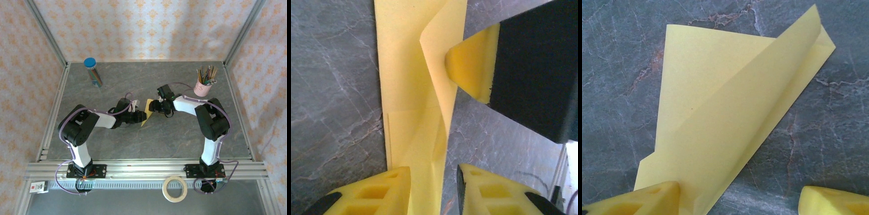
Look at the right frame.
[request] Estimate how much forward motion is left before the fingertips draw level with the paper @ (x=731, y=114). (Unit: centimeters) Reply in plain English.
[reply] In the pointing direction, the distance still to close between the jaws and the paper @ (x=731, y=114) is 1.6 centimeters.
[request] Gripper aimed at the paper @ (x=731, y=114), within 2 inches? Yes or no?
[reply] yes
